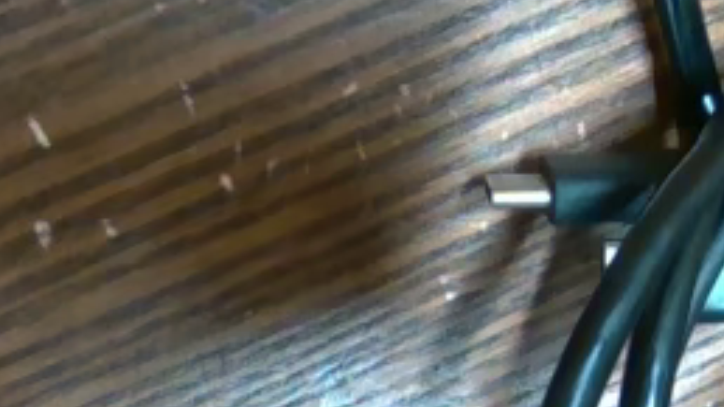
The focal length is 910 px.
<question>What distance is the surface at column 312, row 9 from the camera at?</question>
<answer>Approximately 10.1 centimeters</answer>
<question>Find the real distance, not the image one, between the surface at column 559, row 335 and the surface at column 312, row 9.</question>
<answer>Approximately 5.0 centimeters</answer>
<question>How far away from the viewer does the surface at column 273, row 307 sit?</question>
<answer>Approximately 10.8 centimeters</answer>
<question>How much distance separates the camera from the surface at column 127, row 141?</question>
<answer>Approximately 10.2 centimeters</answer>
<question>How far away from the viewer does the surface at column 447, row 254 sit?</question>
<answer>Approximately 10.9 centimeters</answer>
